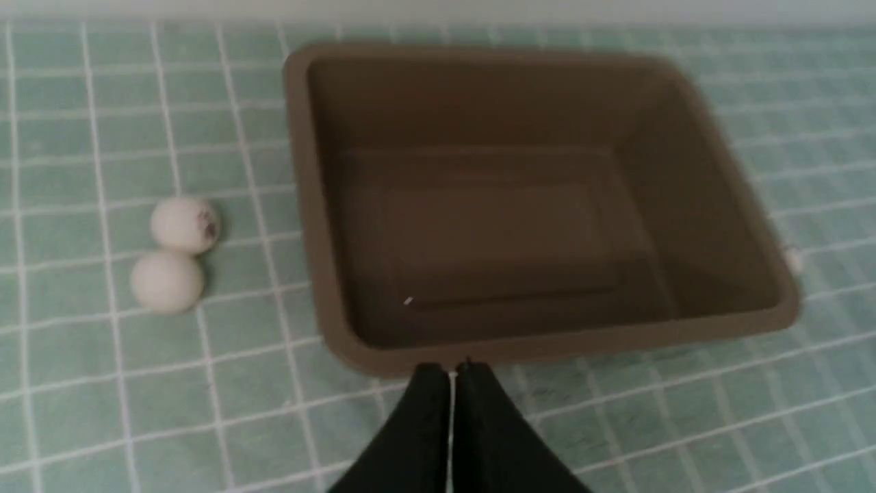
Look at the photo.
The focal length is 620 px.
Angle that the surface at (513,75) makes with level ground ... 85°
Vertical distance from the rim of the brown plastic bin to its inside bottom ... 93 mm
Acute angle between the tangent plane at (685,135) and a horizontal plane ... 86°
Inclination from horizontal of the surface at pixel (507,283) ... 1°
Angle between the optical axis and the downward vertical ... 32°
